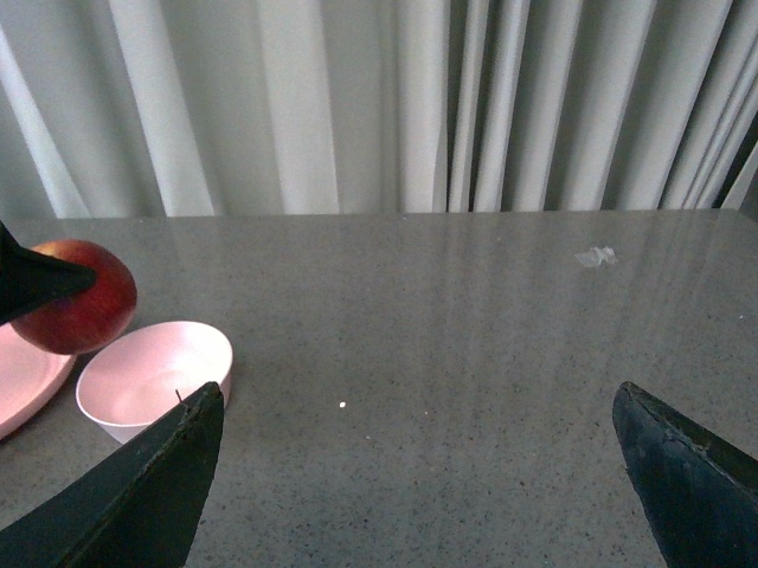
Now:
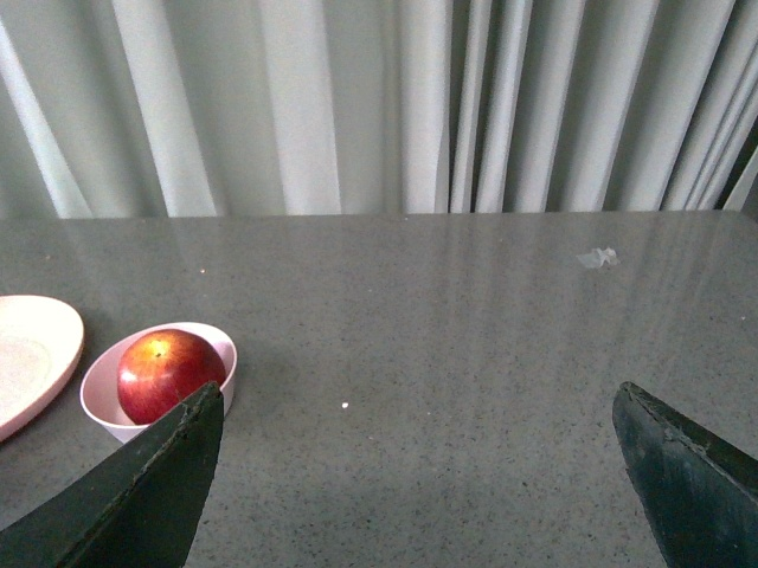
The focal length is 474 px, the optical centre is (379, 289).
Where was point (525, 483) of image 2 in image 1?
[522, 482]
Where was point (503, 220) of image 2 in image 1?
[502, 219]
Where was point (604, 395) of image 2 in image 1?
[602, 394]
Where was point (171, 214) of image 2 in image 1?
[169, 214]
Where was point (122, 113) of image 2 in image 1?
[120, 112]
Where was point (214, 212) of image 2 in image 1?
[212, 211]
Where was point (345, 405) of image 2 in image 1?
[342, 404]
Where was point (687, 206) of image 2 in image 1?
[685, 204]
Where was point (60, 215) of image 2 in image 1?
[58, 215]
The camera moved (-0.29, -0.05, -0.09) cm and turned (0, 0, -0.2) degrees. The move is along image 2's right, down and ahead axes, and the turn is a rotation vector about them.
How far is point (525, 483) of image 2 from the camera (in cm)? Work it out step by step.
Match in image 1: (522, 482)
Lens distortion: small
Corrected for the turn = (522, 482) rotated by (0, 0, 0.2) degrees = (521, 482)
Shift in x = 521 - 525 = -4 px, too small to triangulate
Depth ~ 34.5 cm
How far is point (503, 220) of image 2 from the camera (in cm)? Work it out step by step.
Match in image 1: (502, 219)
Lens distortion: small
Corrected for the turn = (502, 219) rotated by (0, 0, 0.2) degrees = (502, 219)
Shift in x = 502 - 503 = -1 px, too small to triangulate
Depth ~ 73.9 cm
